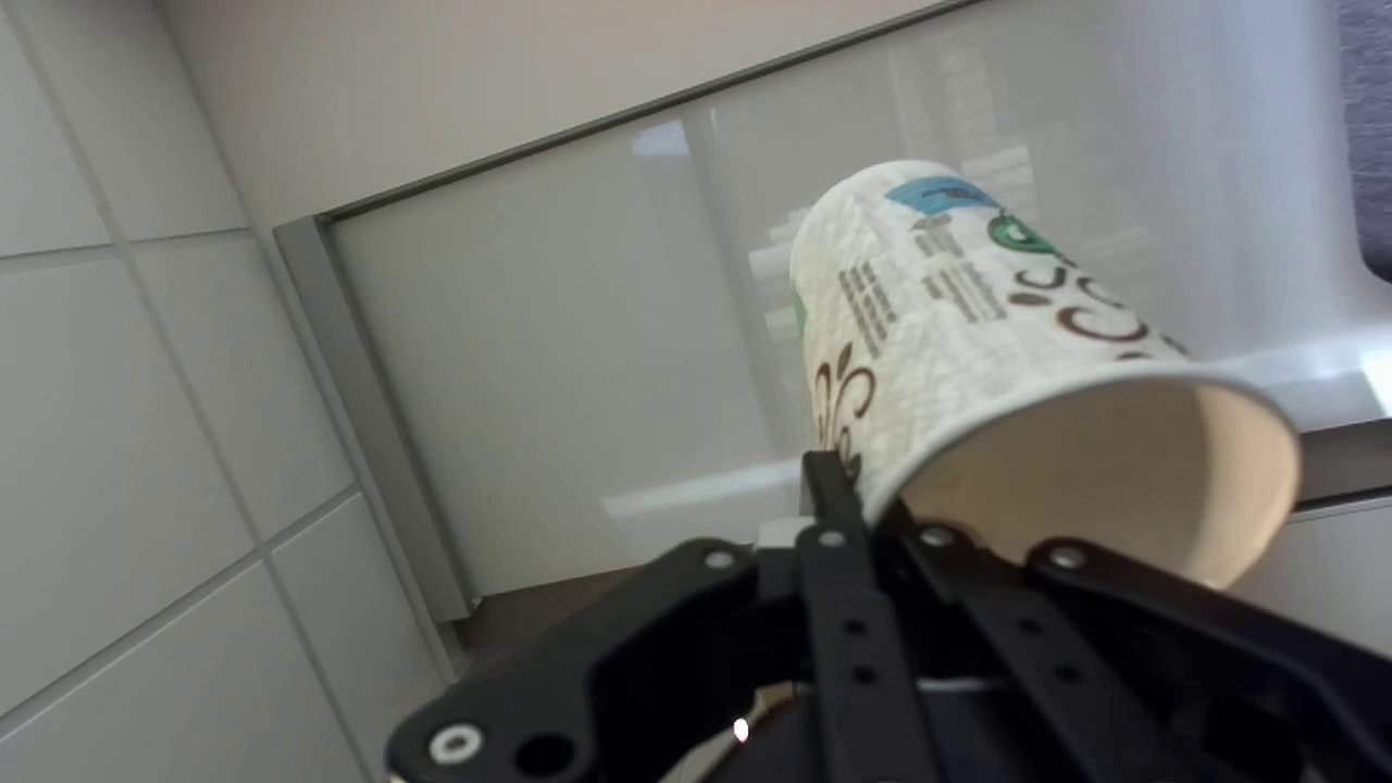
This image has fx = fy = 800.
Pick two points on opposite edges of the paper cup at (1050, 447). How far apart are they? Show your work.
Physical size ~ 12.4 cm
Opposite edges: (791, 258), (1233, 580)
Size in the image = sqrt((1233 - 791)**2 + (580 - 258)**2) = 547 px
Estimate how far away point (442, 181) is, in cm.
141.1
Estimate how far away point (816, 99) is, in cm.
131.2
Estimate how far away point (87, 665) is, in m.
0.97
